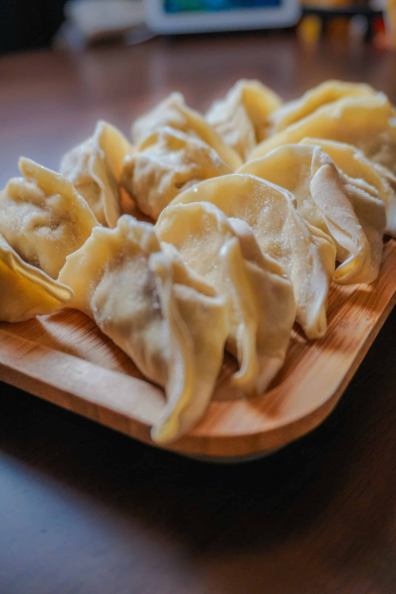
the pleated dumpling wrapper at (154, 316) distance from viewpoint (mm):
284
